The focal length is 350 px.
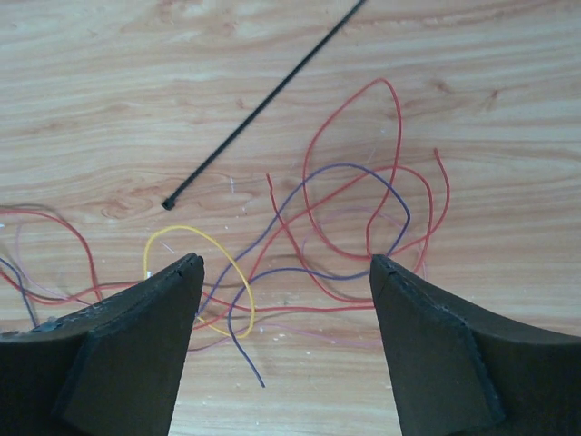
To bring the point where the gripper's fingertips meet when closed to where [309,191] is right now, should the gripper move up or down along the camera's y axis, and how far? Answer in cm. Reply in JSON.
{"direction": "up", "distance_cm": 3.9}

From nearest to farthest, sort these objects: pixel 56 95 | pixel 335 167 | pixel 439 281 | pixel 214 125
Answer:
pixel 439 281 < pixel 335 167 < pixel 214 125 < pixel 56 95

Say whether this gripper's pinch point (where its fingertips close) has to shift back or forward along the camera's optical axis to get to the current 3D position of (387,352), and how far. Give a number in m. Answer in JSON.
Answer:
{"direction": "back", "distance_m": 0.023}

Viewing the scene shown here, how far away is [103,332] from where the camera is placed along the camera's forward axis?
0.234 feet

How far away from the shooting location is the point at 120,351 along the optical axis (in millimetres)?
78

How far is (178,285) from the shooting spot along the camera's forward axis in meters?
0.118

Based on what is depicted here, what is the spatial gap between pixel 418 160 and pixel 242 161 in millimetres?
137

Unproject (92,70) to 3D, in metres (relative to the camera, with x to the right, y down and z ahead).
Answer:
(-0.182, -0.135, 0.325)

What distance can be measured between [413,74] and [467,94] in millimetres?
43

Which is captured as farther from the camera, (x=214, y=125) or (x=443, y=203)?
(x=214, y=125)

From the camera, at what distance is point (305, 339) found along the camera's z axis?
25.3 centimetres

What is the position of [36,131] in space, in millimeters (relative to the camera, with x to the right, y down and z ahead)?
(-231, -78, 321)

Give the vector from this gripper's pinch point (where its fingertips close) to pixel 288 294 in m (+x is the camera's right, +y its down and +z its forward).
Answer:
(0.007, 0.039, 0.112)

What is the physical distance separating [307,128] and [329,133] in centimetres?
1.8

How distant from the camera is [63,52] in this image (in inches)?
13.17

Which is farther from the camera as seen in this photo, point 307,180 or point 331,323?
point 307,180

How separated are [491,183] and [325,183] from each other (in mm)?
121

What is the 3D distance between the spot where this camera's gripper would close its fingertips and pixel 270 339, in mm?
128

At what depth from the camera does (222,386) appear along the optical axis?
255 millimetres

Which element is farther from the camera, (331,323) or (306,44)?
(306,44)

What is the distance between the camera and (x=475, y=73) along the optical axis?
0.895 feet

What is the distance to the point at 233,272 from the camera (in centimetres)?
27.0

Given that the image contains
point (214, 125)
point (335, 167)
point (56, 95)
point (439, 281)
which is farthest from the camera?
point (56, 95)

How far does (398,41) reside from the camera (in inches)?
11.31

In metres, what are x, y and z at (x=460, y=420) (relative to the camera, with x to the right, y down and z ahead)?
(0.037, 0.043, 0.074)

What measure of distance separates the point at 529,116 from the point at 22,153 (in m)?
0.427

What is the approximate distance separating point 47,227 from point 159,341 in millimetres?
263
